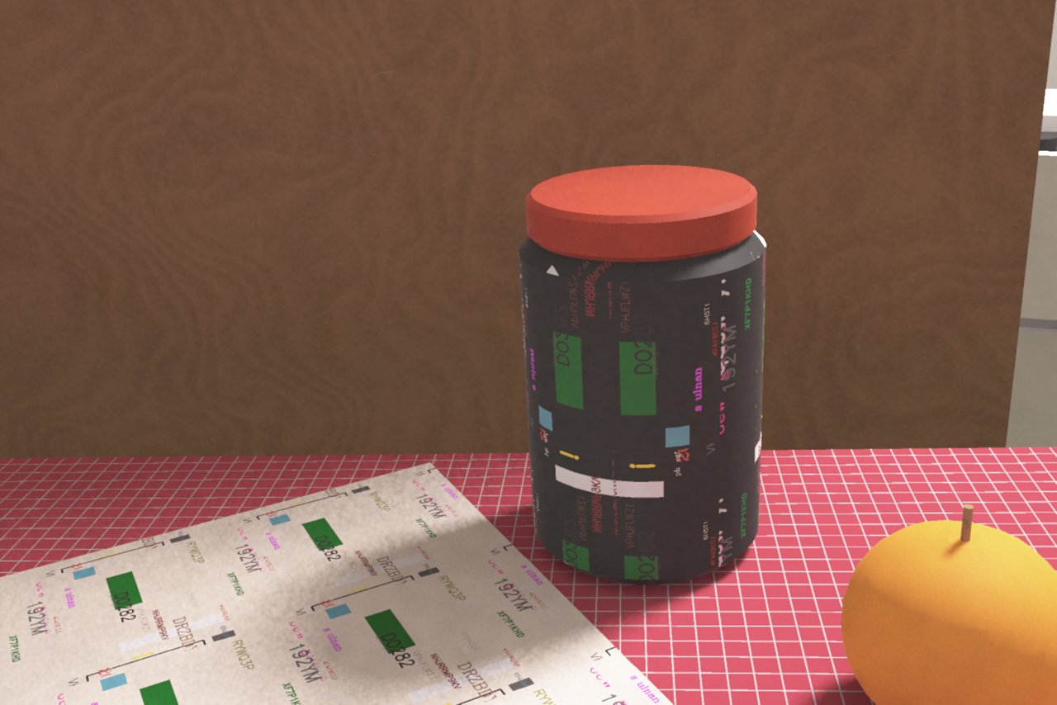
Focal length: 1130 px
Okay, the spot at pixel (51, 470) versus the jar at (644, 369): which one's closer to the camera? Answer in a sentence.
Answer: Looking at the spot at pixel (51, 470) and the jar at (644, 369), what sits nearer the lens is the jar at (644, 369).
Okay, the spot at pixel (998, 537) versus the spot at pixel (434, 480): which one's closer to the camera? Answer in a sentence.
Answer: Looking at the spot at pixel (998, 537) and the spot at pixel (434, 480), what sits nearer the lens is the spot at pixel (998, 537).
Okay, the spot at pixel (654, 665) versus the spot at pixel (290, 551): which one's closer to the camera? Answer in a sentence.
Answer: Looking at the spot at pixel (654, 665) and the spot at pixel (290, 551), what sits nearer the lens is the spot at pixel (654, 665).
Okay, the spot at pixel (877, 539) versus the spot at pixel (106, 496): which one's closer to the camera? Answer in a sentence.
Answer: Looking at the spot at pixel (877, 539) and the spot at pixel (106, 496), what sits nearer the lens is the spot at pixel (877, 539).
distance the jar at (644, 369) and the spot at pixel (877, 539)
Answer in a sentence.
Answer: The actual distance between the jar at (644, 369) and the spot at pixel (877, 539) is close to 12.5 centimeters.
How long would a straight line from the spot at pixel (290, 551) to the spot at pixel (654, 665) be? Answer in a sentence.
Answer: A string stretched from the spot at pixel (290, 551) to the spot at pixel (654, 665) would measure 15.2 centimeters.
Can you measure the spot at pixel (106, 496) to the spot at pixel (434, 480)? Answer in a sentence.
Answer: Between the spot at pixel (106, 496) and the spot at pixel (434, 480), the distance is 13.9 centimeters.
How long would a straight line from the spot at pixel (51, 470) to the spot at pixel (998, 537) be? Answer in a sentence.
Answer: The estimated distance from the spot at pixel (998, 537) to the spot at pixel (51, 470) is 39.4 centimeters.
